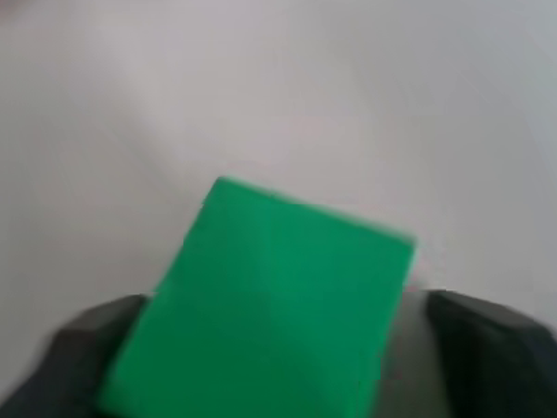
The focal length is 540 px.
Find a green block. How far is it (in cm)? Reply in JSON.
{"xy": [271, 339], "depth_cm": 7.7}
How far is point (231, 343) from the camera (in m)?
0.077
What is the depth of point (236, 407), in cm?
7.2
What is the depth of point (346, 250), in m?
0.086
